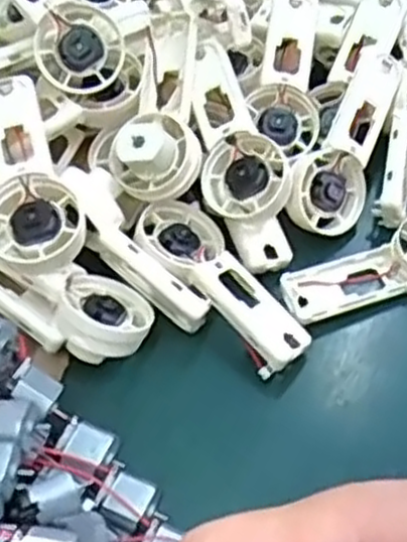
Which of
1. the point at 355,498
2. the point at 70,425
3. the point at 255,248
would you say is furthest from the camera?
the point at 255,248

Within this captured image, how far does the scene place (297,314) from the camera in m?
0.336

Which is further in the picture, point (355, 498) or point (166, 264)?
point (166, 264)

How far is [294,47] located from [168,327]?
0.517ft

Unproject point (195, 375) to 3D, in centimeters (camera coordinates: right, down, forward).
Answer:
(-0.3, 4.6, 34.1)

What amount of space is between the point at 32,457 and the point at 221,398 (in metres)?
0.085

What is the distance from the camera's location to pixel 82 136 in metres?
0.375

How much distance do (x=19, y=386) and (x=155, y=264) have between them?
0.076m

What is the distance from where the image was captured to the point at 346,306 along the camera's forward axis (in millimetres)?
342

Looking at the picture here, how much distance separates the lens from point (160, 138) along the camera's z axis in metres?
0.331

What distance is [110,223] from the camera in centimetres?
33.6

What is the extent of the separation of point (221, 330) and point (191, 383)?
2.6 cm

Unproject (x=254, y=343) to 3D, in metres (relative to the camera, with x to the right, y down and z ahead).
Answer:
(0.022, 0.030, 0.324)

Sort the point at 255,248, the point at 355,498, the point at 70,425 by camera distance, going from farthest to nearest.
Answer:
the point at 255,248, the point at 70,425, the point at 355,498

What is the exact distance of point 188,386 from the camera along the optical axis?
341 millimetres

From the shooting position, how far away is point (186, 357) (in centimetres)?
34.2

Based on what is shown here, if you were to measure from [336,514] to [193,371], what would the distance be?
6.32 inches

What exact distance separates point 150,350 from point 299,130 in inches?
5.22

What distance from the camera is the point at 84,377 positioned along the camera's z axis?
34.0 centimetres

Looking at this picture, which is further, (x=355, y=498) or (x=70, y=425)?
(x=70, y=425)

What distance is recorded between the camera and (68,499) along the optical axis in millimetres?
276

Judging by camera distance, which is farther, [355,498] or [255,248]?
[255,248]

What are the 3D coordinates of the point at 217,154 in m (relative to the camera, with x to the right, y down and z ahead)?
(0.006, -0.054, 0.351)
